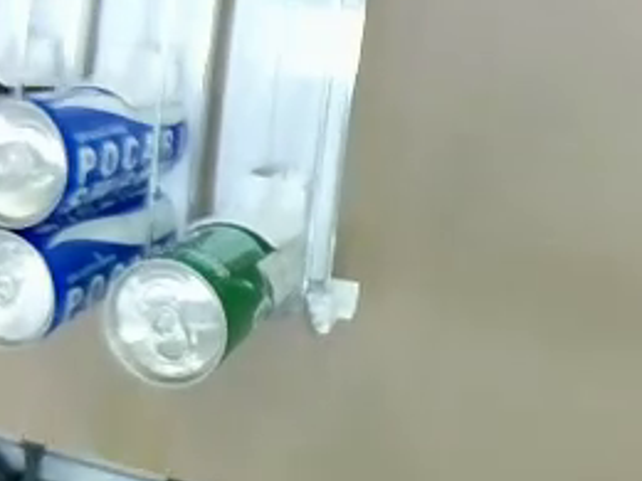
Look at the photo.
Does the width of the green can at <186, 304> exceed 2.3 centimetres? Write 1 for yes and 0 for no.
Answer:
1
